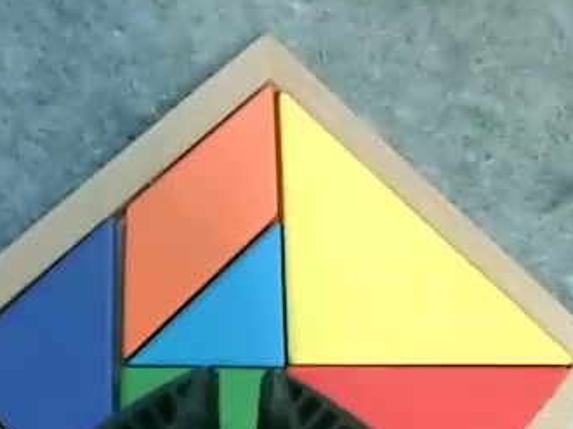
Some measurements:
lens-to-tray near (2,280) distance (cm) = 16.9
camera range to the light blue triangle near (228,325) (cm) = 17.4
range the yellow triangle near (379,263) to the spot at (537,297) (cm) = 4.1
